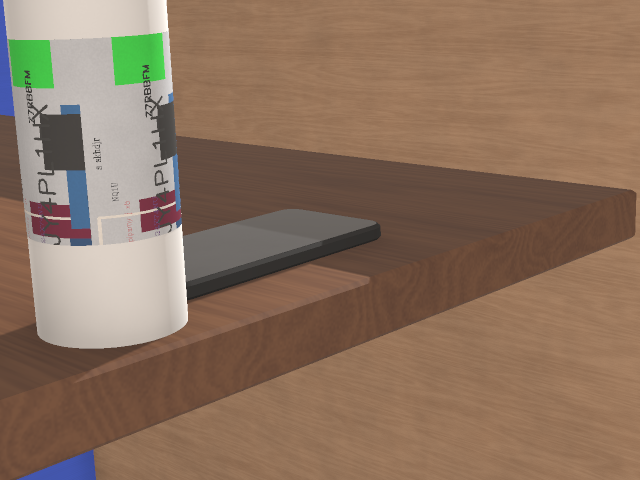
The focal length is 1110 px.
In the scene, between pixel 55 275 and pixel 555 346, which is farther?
pixel 555 346

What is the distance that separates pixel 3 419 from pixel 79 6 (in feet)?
0.47

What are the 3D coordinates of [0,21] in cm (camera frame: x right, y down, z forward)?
(-41.5, -28.4, 144.0)

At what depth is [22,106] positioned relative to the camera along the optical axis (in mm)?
406

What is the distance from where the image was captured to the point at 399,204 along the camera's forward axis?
649 mm

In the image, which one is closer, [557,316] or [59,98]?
[59,98]

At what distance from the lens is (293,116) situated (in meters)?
1.21

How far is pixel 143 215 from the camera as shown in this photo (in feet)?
1.35

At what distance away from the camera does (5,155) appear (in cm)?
88.6

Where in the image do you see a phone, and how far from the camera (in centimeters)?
(267, 246), 52.8 centimeters

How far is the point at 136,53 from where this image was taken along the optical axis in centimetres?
40.0

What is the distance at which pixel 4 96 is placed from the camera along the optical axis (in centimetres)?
145.9

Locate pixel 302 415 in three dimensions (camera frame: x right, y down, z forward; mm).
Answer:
(-21, 206, 1300)

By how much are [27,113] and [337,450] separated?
92.0cm

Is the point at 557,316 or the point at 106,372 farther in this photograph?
the point at 557,316

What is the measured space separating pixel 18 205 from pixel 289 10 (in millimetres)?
565

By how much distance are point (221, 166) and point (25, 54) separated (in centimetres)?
40.2

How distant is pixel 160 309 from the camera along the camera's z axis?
1.394 feet
